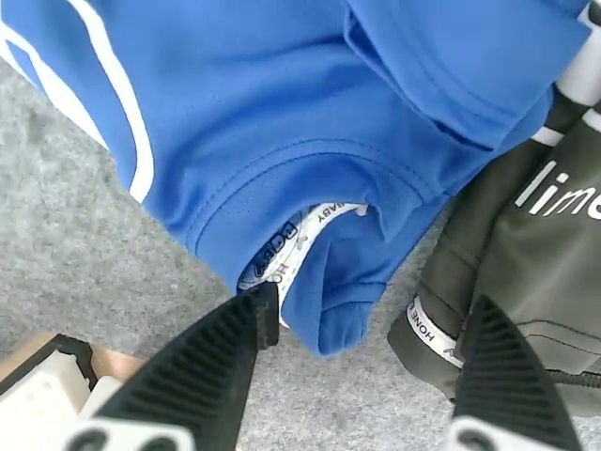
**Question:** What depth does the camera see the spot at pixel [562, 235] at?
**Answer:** 16.0 cm

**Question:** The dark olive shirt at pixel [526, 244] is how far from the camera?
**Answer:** 15.7 cm

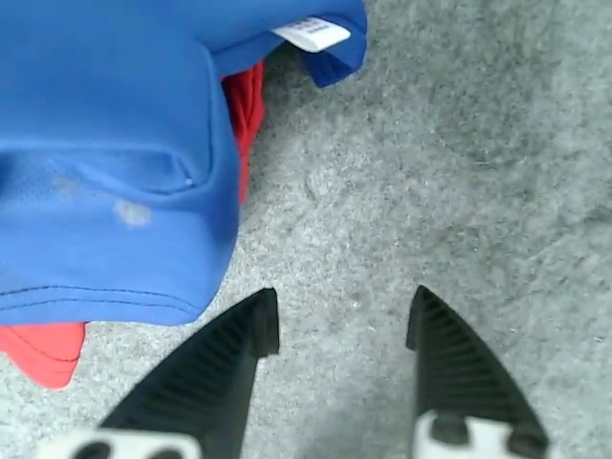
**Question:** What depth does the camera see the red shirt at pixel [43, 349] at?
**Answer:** 15.2 cm

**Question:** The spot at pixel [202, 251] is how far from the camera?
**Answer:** 12.1 cm

